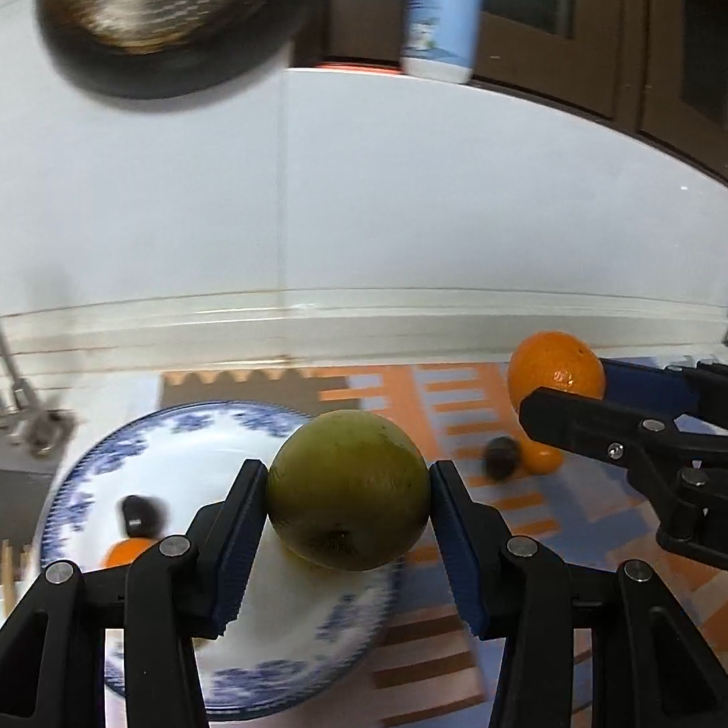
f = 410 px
Which way should the blue-and-white plate at x=193, y=429 slide to get closer to the centre of the photo, right or left?
1. left
2. right
2.
If this photo were rotated 90 degrees clockwise, would the green round fruit at x=347, y=489 be below or above the dark fruit at x=502, y=457?
1. below
2. above
2.
Shove the green round fruit at x=347, y=489 toward the dark fruit at x=502, y=457: does it go right or left in this picture?
1. left
2. right
2.
Between saying the blue-and-white plate at x=193, y=429 is on the photo's right and saying it is on the photo's left, which is accurate, the first or the second?
1. the second
2. the first
1.
